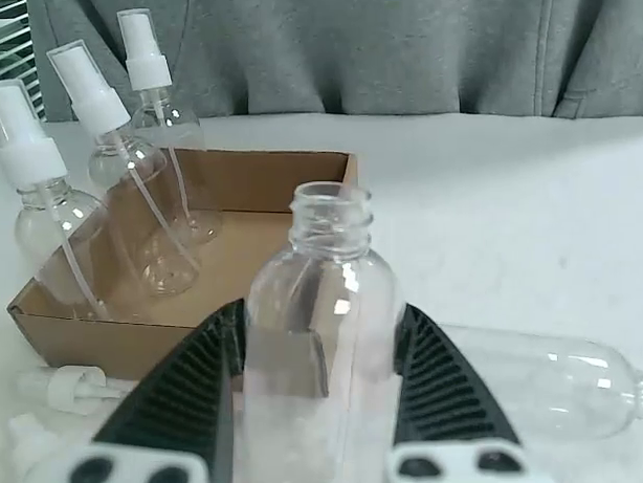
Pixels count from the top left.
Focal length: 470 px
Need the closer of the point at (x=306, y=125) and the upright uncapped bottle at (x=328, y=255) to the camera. the upright uncapped bottle at (x=328, y=255)
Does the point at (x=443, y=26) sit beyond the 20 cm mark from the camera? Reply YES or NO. YES
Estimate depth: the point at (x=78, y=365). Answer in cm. 26.3 cm
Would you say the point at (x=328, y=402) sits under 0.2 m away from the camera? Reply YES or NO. YES
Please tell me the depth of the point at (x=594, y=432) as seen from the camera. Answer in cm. 23.4 cm
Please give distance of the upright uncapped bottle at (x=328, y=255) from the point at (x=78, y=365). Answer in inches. 8.2 in
